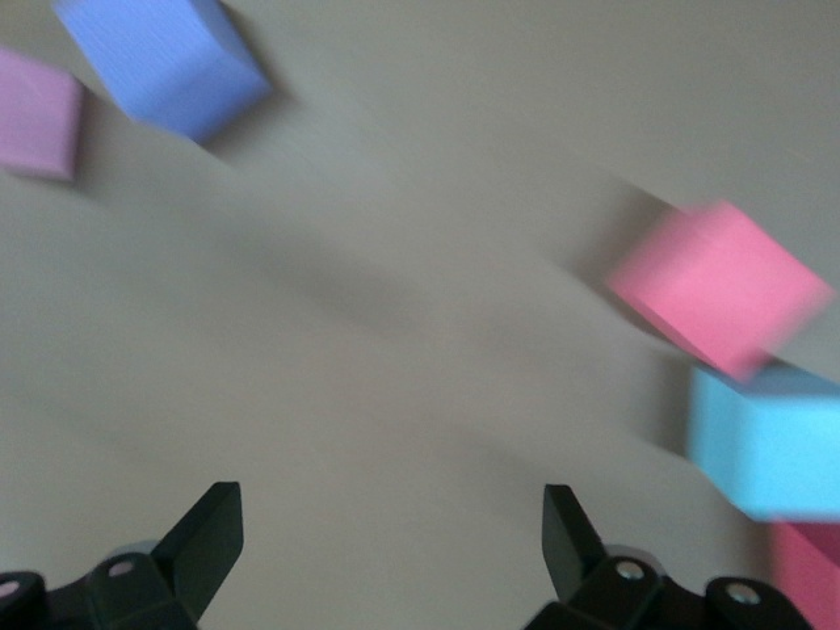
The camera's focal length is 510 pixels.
Operator: How far should you strafe to line up with the pink block near (40, 95)? A rough figure will do. Spell it out.
Robot: left: two hundred twenty-two millimetres
Operator: Move the jaws to point at the blue block near (173, 62): how far each way? A rough figure will do. Spell it out.
Robot: left: one hundred thirteen millimetres and up: one hundred eighty-two millimetres
Operator: Tell me the distance from the viewpoint to the pink block near (40, 95). A rough figure will do. Spell it out.
Robot: three hundred five millimetres
Operator: How much farther forward along the tool axis is the blue block near (173, 62) than the fingertips? A rough figure will do. Spell it out.
Robot: one hundred one millimetres
